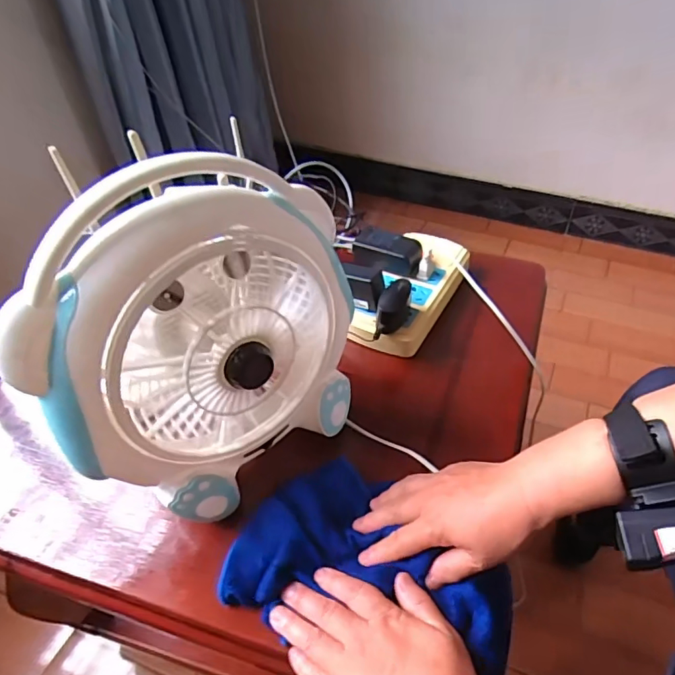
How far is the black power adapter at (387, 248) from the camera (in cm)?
64.4
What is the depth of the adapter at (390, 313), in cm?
56.0
